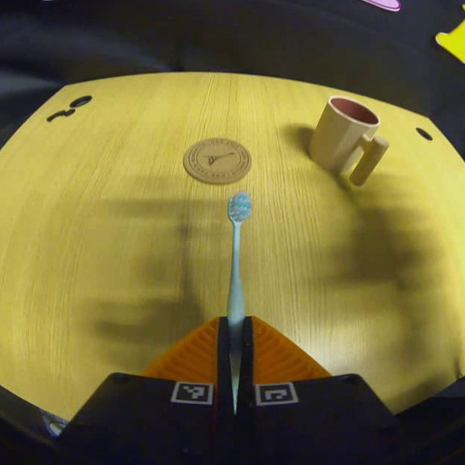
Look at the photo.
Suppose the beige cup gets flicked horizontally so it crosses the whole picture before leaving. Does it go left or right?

left

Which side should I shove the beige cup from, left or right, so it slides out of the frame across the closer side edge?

left

